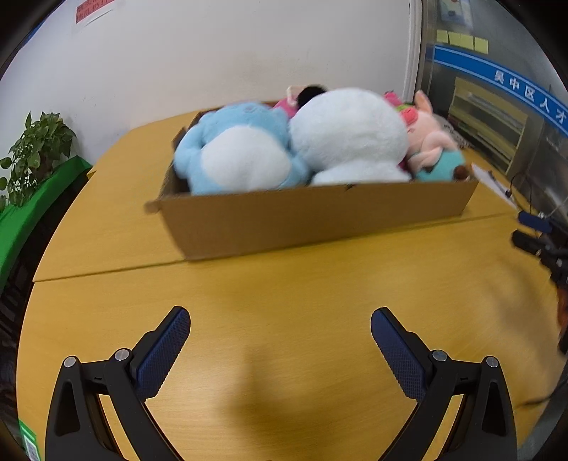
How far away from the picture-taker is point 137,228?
305 millimetres

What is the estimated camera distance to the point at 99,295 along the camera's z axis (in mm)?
224

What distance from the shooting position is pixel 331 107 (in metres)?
0.221

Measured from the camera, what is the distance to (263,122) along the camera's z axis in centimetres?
22.7

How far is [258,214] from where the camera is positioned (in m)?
0.208

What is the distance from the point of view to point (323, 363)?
18.0cm

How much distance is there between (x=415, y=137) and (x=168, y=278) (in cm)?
42.3

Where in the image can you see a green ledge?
(44, 198)

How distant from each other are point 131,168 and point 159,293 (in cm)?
43.2

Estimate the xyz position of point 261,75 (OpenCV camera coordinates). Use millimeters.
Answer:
(-79, -681, 688)

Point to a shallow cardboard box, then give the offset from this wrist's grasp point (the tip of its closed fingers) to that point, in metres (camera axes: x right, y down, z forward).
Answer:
[312, 220], offset (0.035, -0.060, 0.102)

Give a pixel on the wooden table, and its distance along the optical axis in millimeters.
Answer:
(284, 301), 224 millimeters

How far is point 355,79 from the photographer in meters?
0.739

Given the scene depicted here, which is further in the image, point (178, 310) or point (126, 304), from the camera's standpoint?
point (126, 304)

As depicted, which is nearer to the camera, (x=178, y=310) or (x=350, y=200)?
(x=178, y=310)

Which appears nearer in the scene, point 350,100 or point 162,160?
point 350,100

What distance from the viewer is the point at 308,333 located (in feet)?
0.659

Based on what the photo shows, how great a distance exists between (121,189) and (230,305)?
40.4 cm

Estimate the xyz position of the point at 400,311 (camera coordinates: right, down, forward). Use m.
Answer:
(0.132, 0.075, 0.208)

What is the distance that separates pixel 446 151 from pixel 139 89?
3.405 ft
